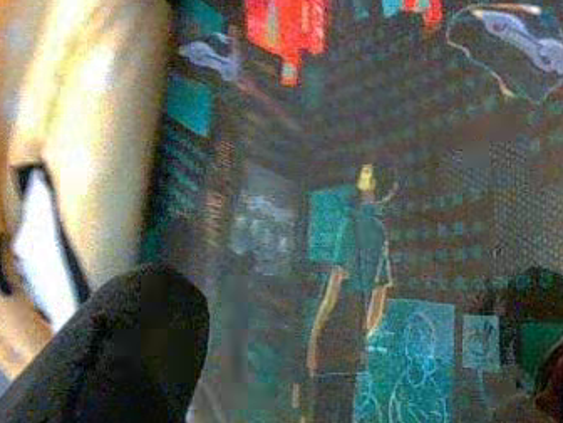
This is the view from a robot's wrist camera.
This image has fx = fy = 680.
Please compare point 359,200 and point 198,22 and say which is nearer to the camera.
point 359,200

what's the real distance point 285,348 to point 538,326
approximately 7 cm

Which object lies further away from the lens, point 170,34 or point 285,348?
point 170,34

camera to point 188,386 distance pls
approximately 9 cm

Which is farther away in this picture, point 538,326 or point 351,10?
point 351,10

